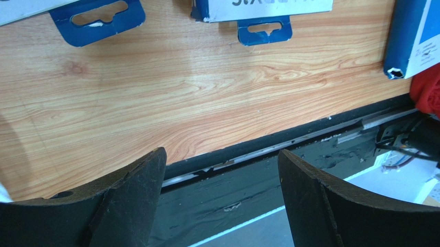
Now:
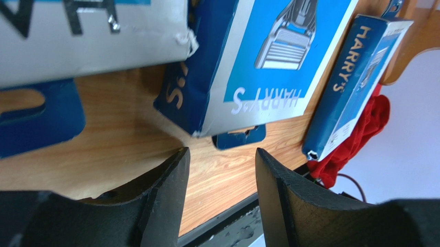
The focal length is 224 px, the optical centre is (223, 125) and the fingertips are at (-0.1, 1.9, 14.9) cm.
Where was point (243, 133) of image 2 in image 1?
[266, 31]
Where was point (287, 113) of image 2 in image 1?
[303, 6]
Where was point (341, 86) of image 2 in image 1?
out of view
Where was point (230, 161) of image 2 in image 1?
[280, 74]
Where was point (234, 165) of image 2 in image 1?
[287, 79]
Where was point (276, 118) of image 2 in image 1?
[291, 12]
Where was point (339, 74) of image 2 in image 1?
out of view
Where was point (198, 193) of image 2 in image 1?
[254, 101]
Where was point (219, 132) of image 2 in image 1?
[227, 20]
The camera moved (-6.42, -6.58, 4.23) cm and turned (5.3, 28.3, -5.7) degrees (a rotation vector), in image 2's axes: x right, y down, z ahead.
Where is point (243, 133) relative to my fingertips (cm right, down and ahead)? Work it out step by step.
Match in image 1: (266, 31)
Lens distortion: small
With the camera's turn undone = (266, 31) rotated by (-5.3, -28.3, 5.7) degrees = (161, 52)
Shift in x = 161 - 243 = -82 px
Pixels from centre = 161 - 223 = -62 px
Depth = (focal length * move right - pixels from centre * move ahead) / shift = (224 * (-6.42) - (-62) * 4.23) / (-82) = (-1438.08 - (-262.26)) / (-82) = -1175.82 / (-82) = 14.3 cm
Right of the camera = (x - centre x) * depth / focal length = (243 - 223) * 14.3 / 224 = 1.3 cm
Down from the camera = (y - centre y) * depth / focal length = (133 - 125) * 14.3 / 224 = 0.5 cm
From the fingertips = (right, down, depth) - fingertips = (1.3, 0.5, 14.3) - (-0.1, 1.9, 14.9) = (1.4, -1.4, -0.6) cm
If I closed now, would that point be between the fingertips? maybe
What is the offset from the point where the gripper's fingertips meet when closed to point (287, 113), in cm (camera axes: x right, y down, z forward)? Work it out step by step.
Match in image 1: (303, 6)
Lens distortion: small
With the camera's turn undone = (303, 6) rotated by (-5.3, -28.3, 5.7) degrees = (197, 40)
Shift in x = 197 - 287 = -90 px
Pixels from centre = 197 - 223 = -26 px
Depth = (focal length * move right - pixels from centre * move ahead) / shift = (224 * (-6.42) - (-26) * 4.23) / (-90) = (-1438.08 - (-109.98)) / (-90) = -1328.1 / (-90) = 14.8 cm
Right of the camera = (x - centre x) * depth / focal length = (287 - 223) * 14.8 / 224 = 4.2 cm
Down from the camera = (y - centre y) * depth / focal length = (113 - 125) * 14.8 / 224 = -0.8 cm
From the fingertips = (right, down, depth) - fingertips = (4.2, -0.8, 14.8) - (-0.1, 1.9, 14.9) = (4.3, -2.7, -0.1) cm
If I closed now, would that point be between the fingertips? no
